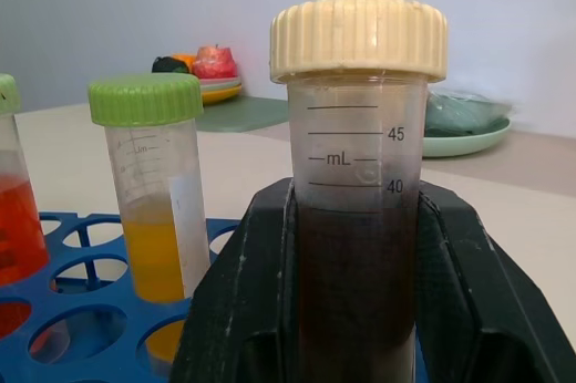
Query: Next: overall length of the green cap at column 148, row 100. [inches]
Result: Approximately 1.3 in
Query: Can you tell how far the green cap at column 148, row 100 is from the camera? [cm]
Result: Approximately 12.5 cm
